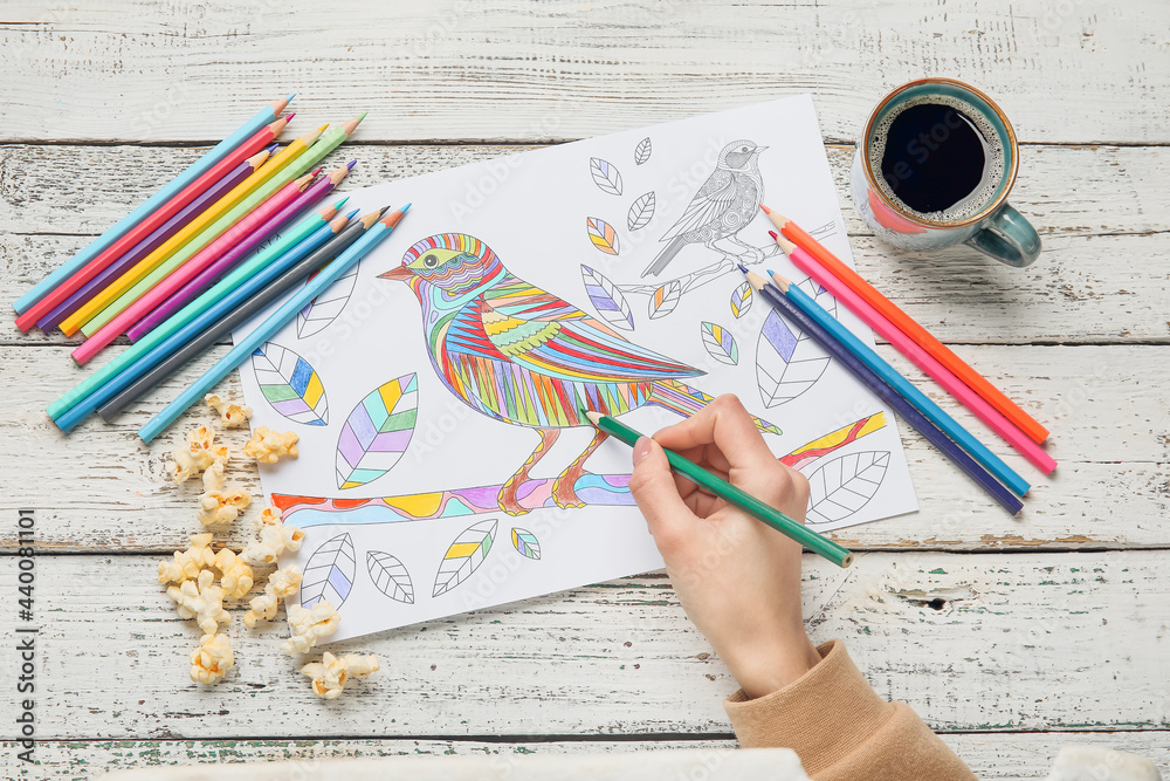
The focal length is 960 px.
the blue colored pencil at pixel column 878, row 385 length estimate: 17.4 centimetres
the pink colored pencil at pixel column 917, row 355 depth value: 45.5 centimetres
object length the colored pencil at pixel column 206, row 321: 16.8 centimetres
approx. length of the teal colored pencil at pixel column 150, row 205: 16.8 centimetres
width of the pink colored pencil at pixel column 917, row 355: 0.8 centimetres
true width of the orange colored pencil at pixel column 909, row 326: 0.7 centimetres
camera depth of the blue colored pencil at pixel column 878, row 385: 45.1 centimetres
